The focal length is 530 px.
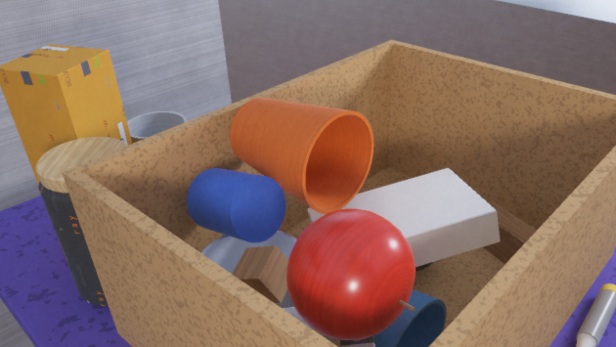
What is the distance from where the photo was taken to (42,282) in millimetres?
550

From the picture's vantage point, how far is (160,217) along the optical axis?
18.29 inches

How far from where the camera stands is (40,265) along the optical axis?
1.881ft

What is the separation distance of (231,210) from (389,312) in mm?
158

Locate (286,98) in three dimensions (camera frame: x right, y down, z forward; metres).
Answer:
(-0.021, -0.073, 0.527)

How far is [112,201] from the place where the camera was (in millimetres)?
362

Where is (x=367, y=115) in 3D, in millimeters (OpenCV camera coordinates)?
(71, -69, 637)

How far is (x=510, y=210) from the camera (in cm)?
60.0

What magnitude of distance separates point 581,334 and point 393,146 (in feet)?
1.08

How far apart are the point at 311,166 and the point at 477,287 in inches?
7.97

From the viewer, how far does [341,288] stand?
11.61 inches

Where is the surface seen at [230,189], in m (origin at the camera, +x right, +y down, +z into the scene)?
(-0.060, 0.012, 0.421)

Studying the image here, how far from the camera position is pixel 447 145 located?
2.061ft

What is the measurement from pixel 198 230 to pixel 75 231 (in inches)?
4.01

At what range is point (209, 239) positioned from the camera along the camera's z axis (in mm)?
516

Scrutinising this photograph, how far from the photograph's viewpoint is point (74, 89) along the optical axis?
496 millimetres
